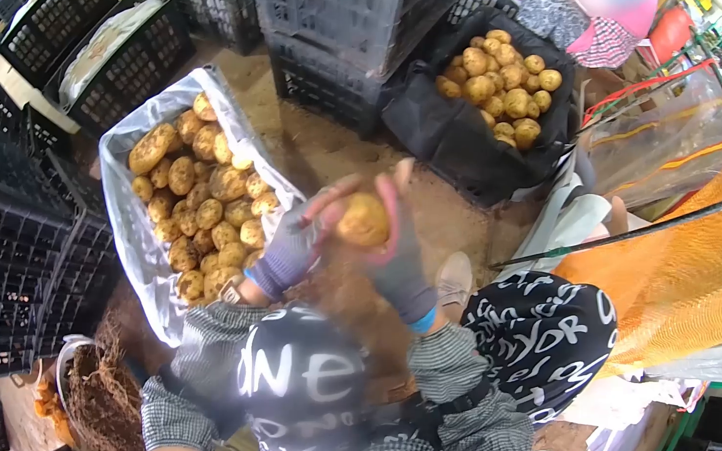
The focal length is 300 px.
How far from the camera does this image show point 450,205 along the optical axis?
2.774ft

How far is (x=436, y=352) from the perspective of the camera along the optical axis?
33.6 cm

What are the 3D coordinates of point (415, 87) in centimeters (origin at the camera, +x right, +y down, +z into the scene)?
(11.4, -28.9, 57.7)

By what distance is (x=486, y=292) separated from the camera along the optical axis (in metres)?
0.512

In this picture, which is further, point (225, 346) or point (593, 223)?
point (593, 223)

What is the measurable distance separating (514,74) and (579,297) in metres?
0.660

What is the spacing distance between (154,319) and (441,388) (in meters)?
0.480

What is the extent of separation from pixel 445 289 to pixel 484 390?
1.309 ft

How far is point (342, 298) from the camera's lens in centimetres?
73.7

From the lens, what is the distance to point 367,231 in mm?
330

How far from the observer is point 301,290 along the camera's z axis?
0.759 meters

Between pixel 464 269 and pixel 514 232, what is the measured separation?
238mm

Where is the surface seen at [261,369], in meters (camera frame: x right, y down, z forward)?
(-0.081, 0.118, 0.217)

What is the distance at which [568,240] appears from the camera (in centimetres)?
57.1

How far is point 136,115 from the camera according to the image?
1.672 ft

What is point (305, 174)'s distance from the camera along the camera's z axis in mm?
831

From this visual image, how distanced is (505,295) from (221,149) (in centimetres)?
63.4

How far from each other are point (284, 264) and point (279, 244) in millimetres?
24

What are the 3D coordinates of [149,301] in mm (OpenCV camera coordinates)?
(-383, 138, 437)
